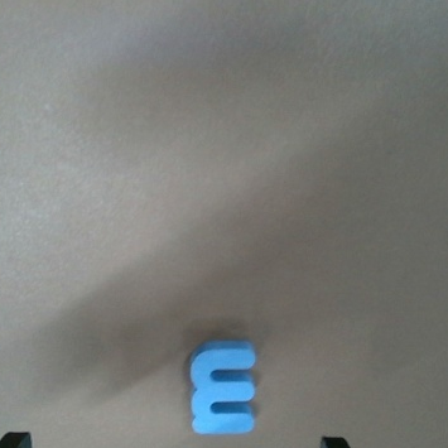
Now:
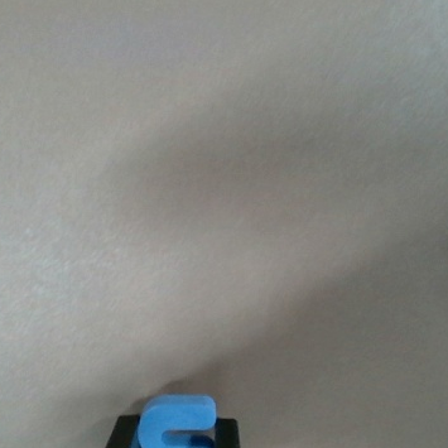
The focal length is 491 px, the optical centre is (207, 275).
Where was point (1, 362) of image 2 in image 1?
[39, 244]
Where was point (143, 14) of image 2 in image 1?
out of view
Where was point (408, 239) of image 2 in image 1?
[420, 92]
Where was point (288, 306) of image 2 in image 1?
[307, 167]
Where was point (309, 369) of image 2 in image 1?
[329, 227]
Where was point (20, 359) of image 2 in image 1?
[56, 239]
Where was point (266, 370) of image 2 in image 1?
[289, 231]
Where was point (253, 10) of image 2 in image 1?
out of view
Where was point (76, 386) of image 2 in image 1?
[111, 261]
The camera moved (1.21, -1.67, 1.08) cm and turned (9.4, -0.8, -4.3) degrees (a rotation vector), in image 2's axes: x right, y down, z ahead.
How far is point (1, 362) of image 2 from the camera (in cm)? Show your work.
Match in image 1: (39, 244)
Lens distortion: small
With the camera's turn undone = (39, 244) rotated by (-9.4, 0.8, 4.3) degrees = (46, 312)
Disparity in y = 312 - 362 = -50 px
Pixels from centre = 312 - 275 = 37 px
Depth = (focal length × move down - pixels from centre × move ahead) / disparity = (491 × (-1.67) - 37 × 1.08) / (-50) = (-819.97 - 39.96) / (-50) = -859.93 / (-50) = 17.2 cm
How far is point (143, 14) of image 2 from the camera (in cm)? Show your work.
Match in image 1: out of view, so can't triangulate
Depth by eye ≈ 15.4 cm
